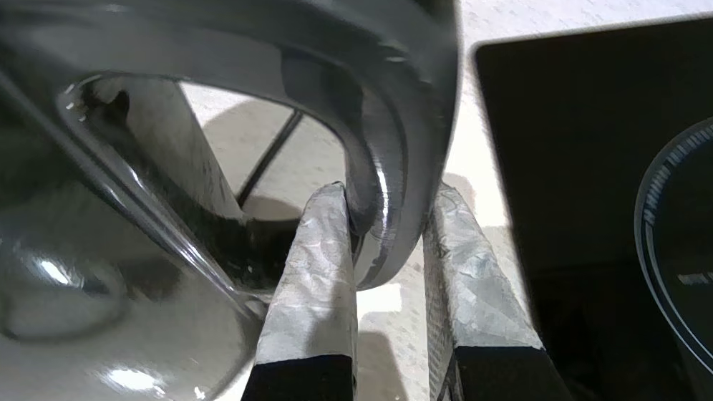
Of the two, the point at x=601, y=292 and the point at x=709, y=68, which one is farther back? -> The point at x=709, y=68
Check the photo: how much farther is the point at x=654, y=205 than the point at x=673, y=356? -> 3.5 cm
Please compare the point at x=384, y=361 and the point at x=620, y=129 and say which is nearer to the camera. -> The point at x=384, y=361
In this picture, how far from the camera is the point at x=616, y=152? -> 27.6 cm
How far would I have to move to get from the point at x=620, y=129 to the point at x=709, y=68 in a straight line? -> 7.3 cm
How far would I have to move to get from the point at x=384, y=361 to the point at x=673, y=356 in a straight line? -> 14.0 cm
